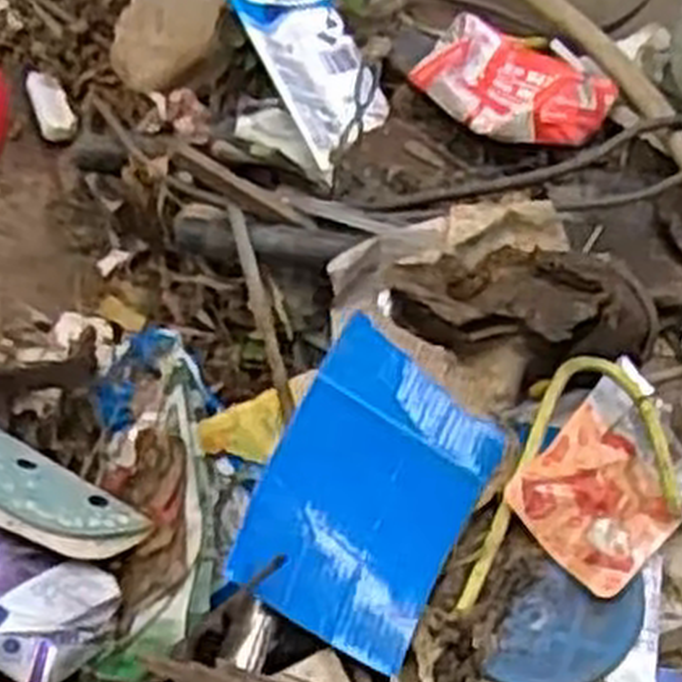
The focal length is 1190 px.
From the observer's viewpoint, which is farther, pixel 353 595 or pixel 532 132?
pixel 532 132

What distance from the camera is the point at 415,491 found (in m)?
0.528

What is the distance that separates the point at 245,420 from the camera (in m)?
0.560

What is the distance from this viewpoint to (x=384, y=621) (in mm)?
504

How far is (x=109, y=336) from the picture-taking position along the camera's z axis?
2.140 feet

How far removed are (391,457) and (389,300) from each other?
7.6 cm

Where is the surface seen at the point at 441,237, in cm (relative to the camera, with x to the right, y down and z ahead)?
(4.8, -4.9, 56.8)

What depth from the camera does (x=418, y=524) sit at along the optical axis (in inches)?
20.67

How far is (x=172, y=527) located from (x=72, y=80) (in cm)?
35.4

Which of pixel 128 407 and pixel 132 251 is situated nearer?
pixel 128 407

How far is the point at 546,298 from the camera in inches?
21.84

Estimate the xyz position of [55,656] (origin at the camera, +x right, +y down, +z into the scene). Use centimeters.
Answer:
(-11.3, 12.6, 48.1)

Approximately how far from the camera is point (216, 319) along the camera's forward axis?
2.031 ft

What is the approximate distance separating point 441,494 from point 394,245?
0.124m

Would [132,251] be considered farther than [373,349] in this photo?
Yes

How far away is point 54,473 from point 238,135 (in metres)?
0.216

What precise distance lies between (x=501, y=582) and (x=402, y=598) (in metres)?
0.049

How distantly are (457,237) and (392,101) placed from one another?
0.543 feet

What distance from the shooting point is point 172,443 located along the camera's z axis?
0.541 metres

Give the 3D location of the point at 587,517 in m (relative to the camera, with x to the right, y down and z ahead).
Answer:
(0.115, 0.082, 0.547)

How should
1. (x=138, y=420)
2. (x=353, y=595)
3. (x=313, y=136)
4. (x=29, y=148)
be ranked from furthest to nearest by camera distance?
(x=29, y=148) > (x=313, y=136) > (x=138, y=420) > (x=353, y=595)

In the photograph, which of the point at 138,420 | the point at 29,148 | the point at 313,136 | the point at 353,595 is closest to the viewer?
the point at 353,595

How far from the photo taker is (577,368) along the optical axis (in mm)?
570
